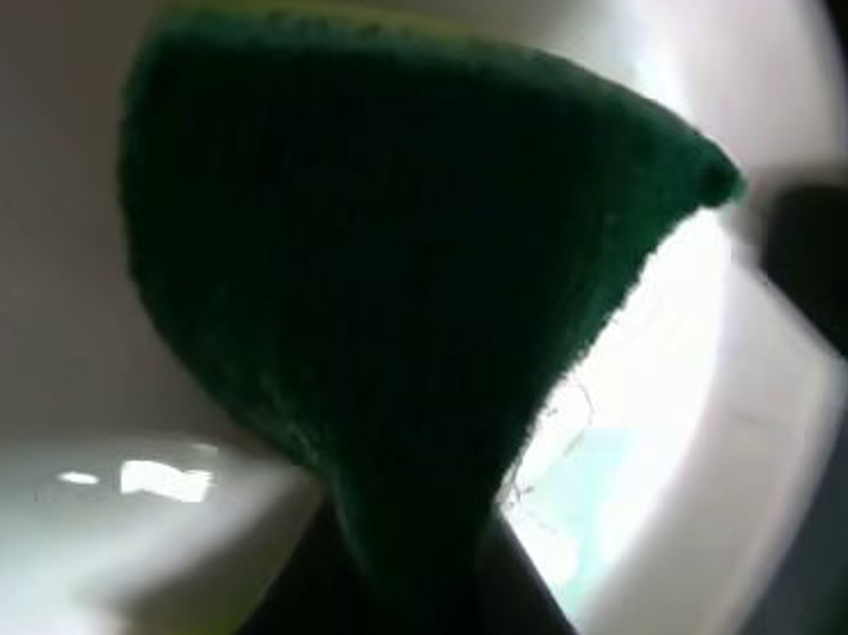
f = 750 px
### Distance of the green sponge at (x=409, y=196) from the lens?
7.4 cm

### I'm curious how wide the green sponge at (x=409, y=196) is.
5.5 cm

